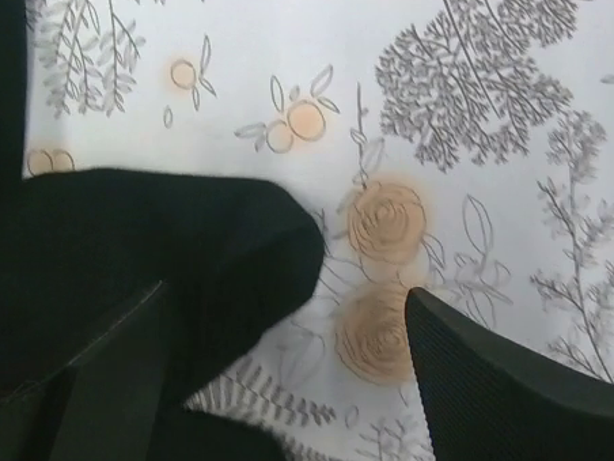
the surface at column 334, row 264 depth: 18.4 cm
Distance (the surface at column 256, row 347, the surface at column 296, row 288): 2.9 cm
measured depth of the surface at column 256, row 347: 19.2 cm
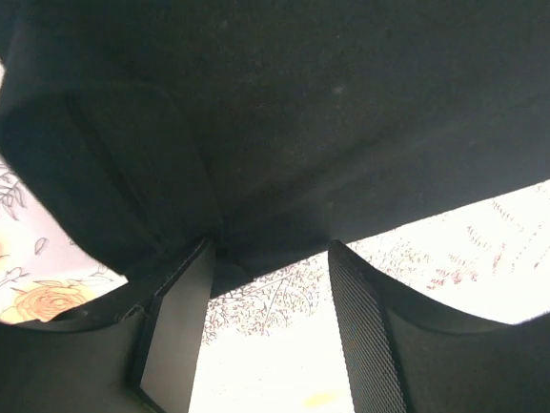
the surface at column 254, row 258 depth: 16.4 cm
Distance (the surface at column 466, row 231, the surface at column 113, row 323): 18.2 cm
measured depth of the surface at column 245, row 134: 12.6 cm
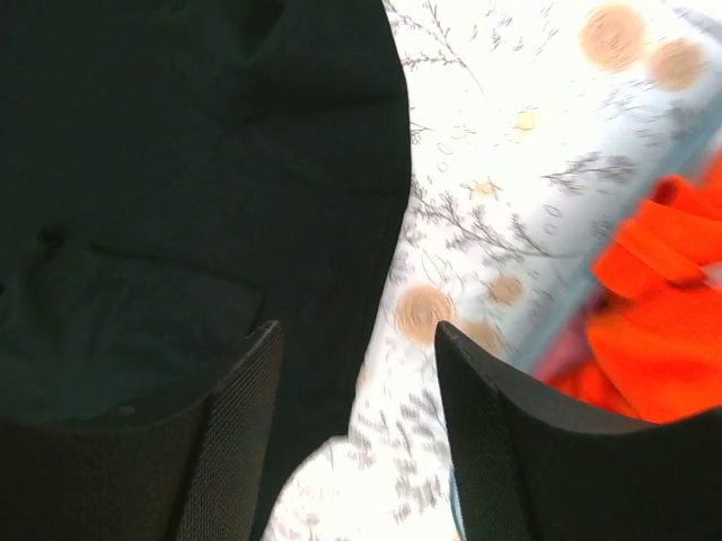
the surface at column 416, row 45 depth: 27.3 cm
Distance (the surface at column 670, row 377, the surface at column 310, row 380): 21.3 cm
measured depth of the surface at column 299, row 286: 30.4 cm
